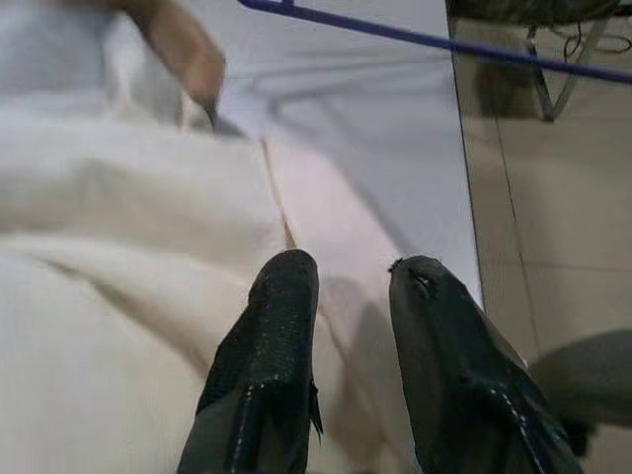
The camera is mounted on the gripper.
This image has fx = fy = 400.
Question: Is it pixel (403, 184) or pixel (123, 256) that's farther from the camera?
Answer: pixel (403, 184)

Question: Which one is closer to the lens, pixel (410, 389) or pixel (174, 106), in this image?
Answer: pixel (410, 389)

Question: Distance from camera: which is greater, pixel (368, 127) or pixel (170, 352)?
Answer: pixel (368, 127)

Question: Pixel (534, 291) is how far from the camera? In mm, please. Roughly is fine.
Answer: around 840 millimeters

